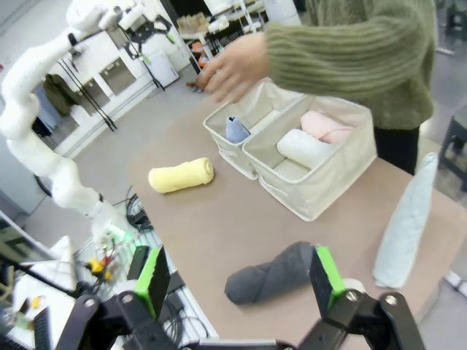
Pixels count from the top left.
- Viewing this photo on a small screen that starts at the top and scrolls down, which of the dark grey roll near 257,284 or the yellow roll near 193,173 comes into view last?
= the dark grey roll
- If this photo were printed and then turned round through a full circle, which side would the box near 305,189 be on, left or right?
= right
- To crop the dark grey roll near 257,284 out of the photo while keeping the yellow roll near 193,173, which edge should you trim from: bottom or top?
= bottom
